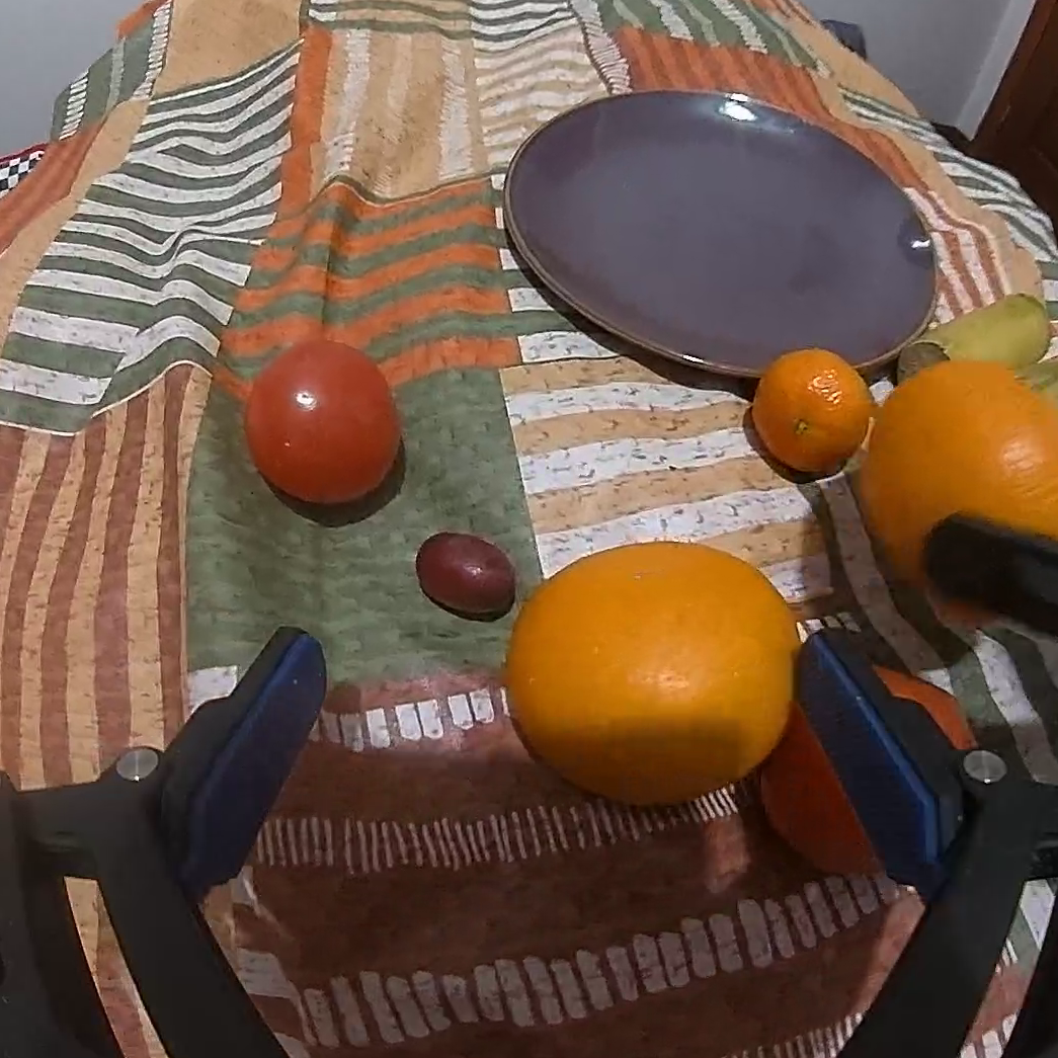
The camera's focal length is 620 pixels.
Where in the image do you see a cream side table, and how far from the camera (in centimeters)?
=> I can't spot any cream side table.
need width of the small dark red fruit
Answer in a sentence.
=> The breadth of the small dark red fruit is about 2.7 cm.
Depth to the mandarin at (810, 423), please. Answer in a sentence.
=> The distance from the camera to the mandarin at (810, 423) is 17.0 cm.
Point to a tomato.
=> (324, 423)
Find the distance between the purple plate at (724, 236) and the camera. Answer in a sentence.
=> The purple plate at (724, 236) appears at a camera distance of 25.5 cm.
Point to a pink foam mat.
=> This image doesn't seem to have a pink foam mat in it.
